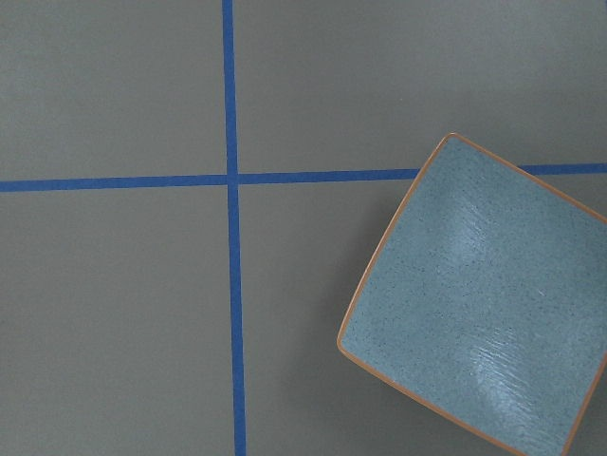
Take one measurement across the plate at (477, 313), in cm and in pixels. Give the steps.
True span ≈ 21.2 cm
Opposite edges: (437, 411), (559, 191)
Span in the image = √((559 - 437)² + (411 - 191)²) = 252 px
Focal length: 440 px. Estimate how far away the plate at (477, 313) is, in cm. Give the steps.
Depth = focal length × true span / span in the image = 440 × 21.2 / 252 = 37.0 cm
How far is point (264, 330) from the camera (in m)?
0.41
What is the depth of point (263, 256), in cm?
41.7
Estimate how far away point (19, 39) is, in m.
0.42
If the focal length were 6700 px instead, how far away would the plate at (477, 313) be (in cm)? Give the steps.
Depth = focal length × true span / span in the image = 6700 × 21.2 / 252 = 563.7 cm
